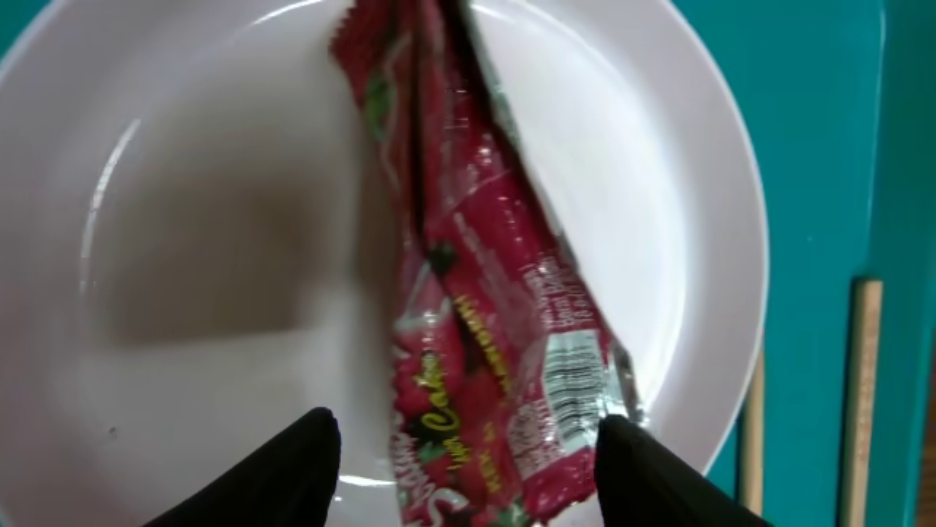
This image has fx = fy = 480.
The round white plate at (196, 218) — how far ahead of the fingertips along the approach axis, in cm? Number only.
3.0
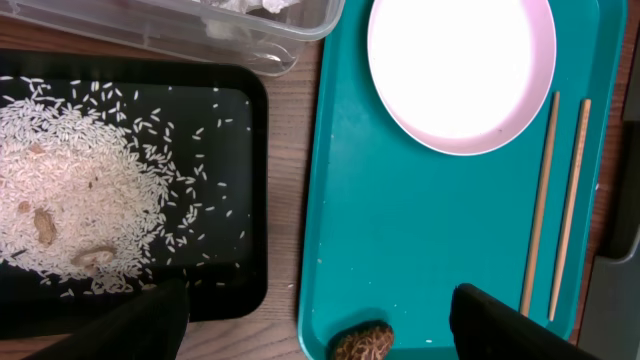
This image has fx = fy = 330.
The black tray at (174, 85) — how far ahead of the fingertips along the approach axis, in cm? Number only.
18.7
